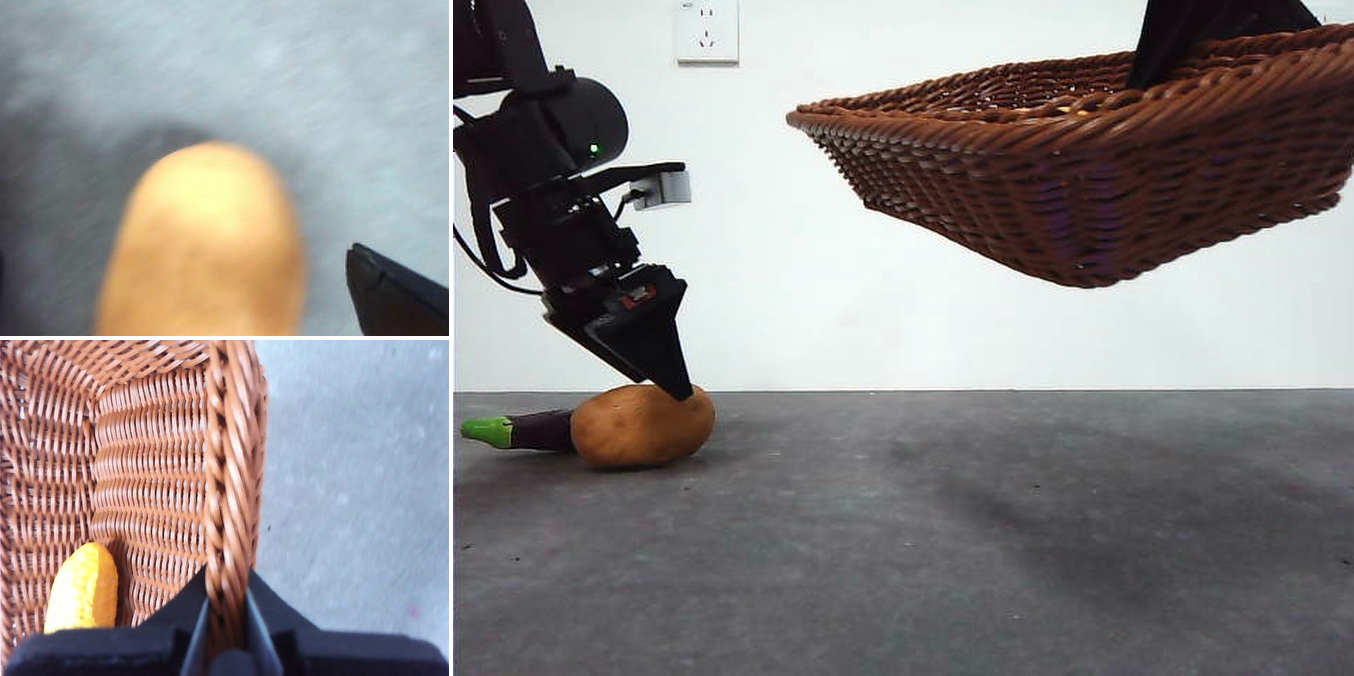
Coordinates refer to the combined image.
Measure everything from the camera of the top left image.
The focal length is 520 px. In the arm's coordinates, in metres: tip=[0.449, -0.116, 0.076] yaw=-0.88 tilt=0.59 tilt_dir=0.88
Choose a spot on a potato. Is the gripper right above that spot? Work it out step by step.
Potato: pixel (201, 284)
Where the gripper would land: (179, 264)
Offset right in the image ≈ 0.006 m
Offset up in the image ≈ -0.005 m
Image right, in the arm's axes = (cos(yaw), sin(yaw)) = (cos(-0.88), sin(-0.88)) = (0.637, -0.771)
Image up, in the arm's axes = (-sin(yaw), cos(yaw)) = (0.771, 0.637)
Move = offset right * image right + offset up * image up = 0.006 * (0.637, -0.771) + (-0.005) * (0.771, 0.637) = (0.000, -0.008) m
New position = tip + move = (0.449, -0.116) + (0.000, -0.008) = (0.449, -0.124) m
Distance to move = sqrt(0.000^2 + (-0.008)^2) = 0.008 m
Lined up (within 0.02 m)? 0.008 < 0.02, so yes
